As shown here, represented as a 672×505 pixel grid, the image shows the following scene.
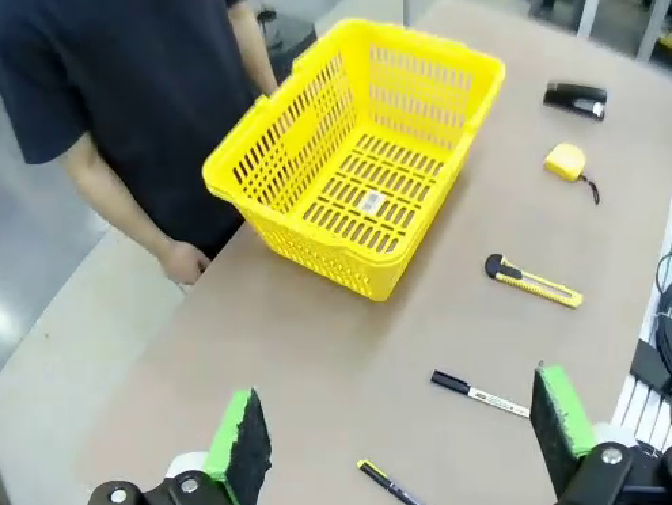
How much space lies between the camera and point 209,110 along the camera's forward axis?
74.7 centimetres

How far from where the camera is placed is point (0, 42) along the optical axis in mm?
484

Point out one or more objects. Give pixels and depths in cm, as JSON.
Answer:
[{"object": "basket", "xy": [357, 156], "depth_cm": 77.9}]

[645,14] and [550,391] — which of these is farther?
[645,14]

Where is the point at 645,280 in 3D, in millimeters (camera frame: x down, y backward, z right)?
(45, -627, 457)

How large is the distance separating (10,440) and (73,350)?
17.70 inches

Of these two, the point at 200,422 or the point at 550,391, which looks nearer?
the point at 550,391

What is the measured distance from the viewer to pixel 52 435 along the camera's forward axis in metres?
1.460

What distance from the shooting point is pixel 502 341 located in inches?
24.06

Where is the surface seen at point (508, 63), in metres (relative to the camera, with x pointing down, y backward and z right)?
(-0.372, -0.876, 0.336)

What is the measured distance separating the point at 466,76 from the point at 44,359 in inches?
69.19

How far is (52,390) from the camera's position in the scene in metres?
1.552

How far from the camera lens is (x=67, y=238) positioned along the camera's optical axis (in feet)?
6.366

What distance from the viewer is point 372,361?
61.7cm

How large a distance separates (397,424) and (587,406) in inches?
9.74

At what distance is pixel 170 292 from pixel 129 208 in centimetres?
99.6

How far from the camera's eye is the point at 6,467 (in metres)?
1.396
